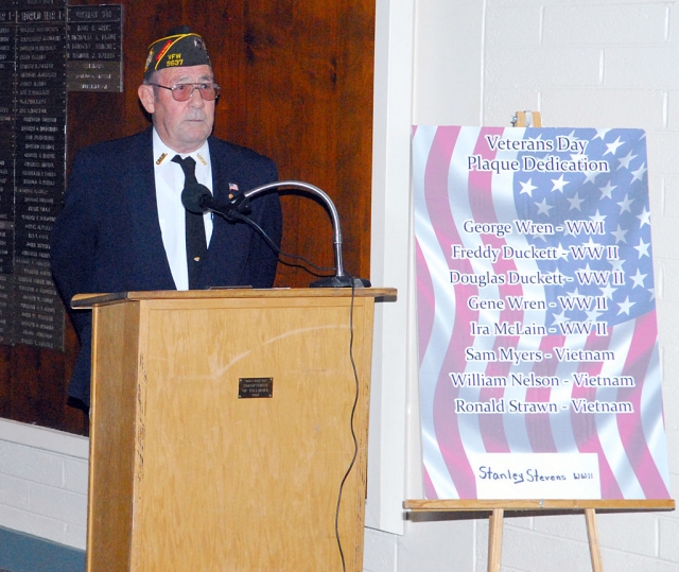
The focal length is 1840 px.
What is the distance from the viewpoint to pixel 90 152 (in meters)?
5.88

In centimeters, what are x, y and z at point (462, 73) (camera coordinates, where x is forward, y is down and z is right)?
(588, -68, 39)

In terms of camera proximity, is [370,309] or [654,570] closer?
[370,309]

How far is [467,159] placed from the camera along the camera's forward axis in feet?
16.6

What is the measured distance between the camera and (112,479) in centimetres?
454

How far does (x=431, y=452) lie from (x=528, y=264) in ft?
1.88

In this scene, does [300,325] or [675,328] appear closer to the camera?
[300,325]

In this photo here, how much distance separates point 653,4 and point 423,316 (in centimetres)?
115

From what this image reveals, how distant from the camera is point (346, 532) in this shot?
4.63 m

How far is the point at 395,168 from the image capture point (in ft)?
19.6

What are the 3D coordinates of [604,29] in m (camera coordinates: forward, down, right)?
(5.46, -0.76, 0.78)

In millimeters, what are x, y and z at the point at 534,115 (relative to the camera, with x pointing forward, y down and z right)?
(5188, -481, 548)

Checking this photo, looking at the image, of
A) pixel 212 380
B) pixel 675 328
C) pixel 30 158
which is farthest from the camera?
pixel 30 158

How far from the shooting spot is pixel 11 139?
7539 mm

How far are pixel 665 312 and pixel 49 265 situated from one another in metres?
2.85

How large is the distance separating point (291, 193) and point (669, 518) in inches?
69.6

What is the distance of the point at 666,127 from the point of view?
5336 mm

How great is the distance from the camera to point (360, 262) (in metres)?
6.12

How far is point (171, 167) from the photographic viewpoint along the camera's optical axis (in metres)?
5.87

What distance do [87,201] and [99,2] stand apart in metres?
1.49

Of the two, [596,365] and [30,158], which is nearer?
[596,365]

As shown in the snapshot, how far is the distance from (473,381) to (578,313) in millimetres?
339

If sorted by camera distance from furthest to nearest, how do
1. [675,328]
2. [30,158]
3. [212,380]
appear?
[30,158]
[675,328]
[212,380]
